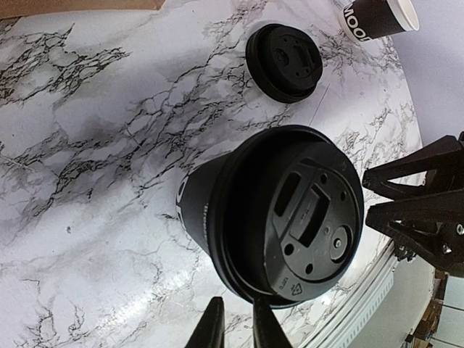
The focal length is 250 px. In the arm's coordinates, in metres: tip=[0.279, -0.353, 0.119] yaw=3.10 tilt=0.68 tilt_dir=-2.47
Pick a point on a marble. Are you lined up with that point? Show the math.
Marble: pixel (119, 101)
Going straight down, the gripper lands at: (168, 245)
Error right in the image ≈ -0.037 m
Error up in the image ≈ 0.114 m
Image right, in the arm's axes = (cos(yaw), sin(yaw)) = (cos(3.10), sin(3.10)) = (-0.999, 0.042)
Image up, in the arm's axes = (-sin(yaw), cos(yaw)) = (-0.042, -0.999)
Move = error right × image right + error up × image up = -0.037 × (-0.999, 0.042) + 0.114 × (-0.042, -0.999) = (0.032, -0.115) m
Goal = tip + move = (0.279, -0.353) + (0.032, -0.115) = (0.311, -0.468) m
Distance to move = √(0.032² + (-0.115)²) = 0.119 m
Lined up (within 0.02 m)? 0.119 ≥ 0.02, so no
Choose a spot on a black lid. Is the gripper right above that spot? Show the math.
Black lid: pixel (284, 61)
Going straight down, the gripper lands at: (168, 245)
Error right in the image ≈ 0.108 m
Error up in the image ≈ 0.167 m
Image right, in the arm's axes = (cos(yaw), sin(yaw)) = (cos(3.10), sin(3.10)) = (-0.999, 0.042)
Image up, in the arm's axes = (-sin(yaw), cos(yaw)) = (-0.042, -0.999)
Move = error right × image right + error up × image up = 0.108 × (-0.999, 0.042) + 0.167 × (-0.042, -0.999) = (-0.115, -0.162) m
Goal = tip + move = (0.279, -0.353) + (-0.115, -0.162) = (0.164, -0.515) m
Distance to move = √((-0.115)² + (-0.162)²) = 0.199 m
Lined up (within 0.02 m)? 0.199 ≥ 0.02, so no
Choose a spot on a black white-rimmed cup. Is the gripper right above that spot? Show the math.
Black white-rimmed cup: pixel (366, 19)
Going straight down, the gripper lands at: (168, 245)
Error right in the image ≈ 0.259 m
Error up in the image ≈ 0.280 m
Image right, in the arm's axes = (cos(yaw), sin(yaw)) = (cos(3.10), sin(3.10)) = (-0.999, 0.042)
Image up, in the arm's axes = (-sin(yaw), cos(yaw)) = (-0.042, -0.999)
Move = error right × image right + error up × image up = 0.259 × (-0.999, 0.042) + 0.280 × (-0.042, -0.999) = (-0.271, -0.269) m
Goal = tip + move = (0.279, -0.353) + (-0.271, -0.269) = (0.008, -0.622) m
Distance to move = √((-0.271)² + (-0.269)²) = 0.382 m
Lined up (within 0.02 m)? 0.382 ≥ 0.02, so no
